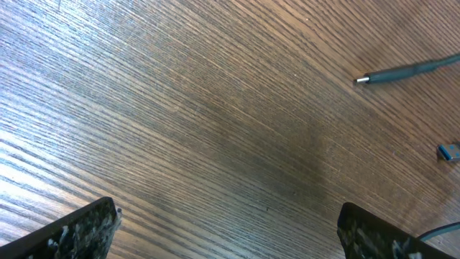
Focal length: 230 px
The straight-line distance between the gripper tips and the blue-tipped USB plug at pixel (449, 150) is 18.5 cm.
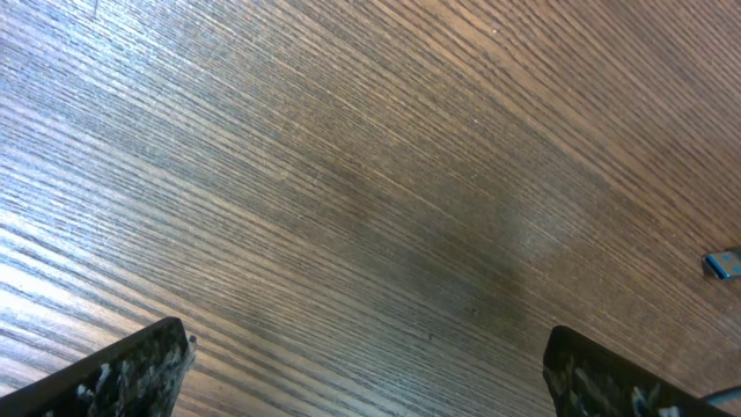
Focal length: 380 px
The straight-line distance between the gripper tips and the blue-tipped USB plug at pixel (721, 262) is 18.6 cm.
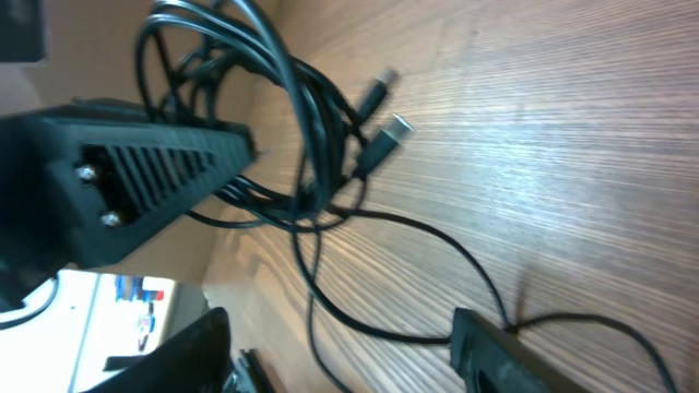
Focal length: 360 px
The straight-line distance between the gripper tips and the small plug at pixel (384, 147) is 5.9 cm.
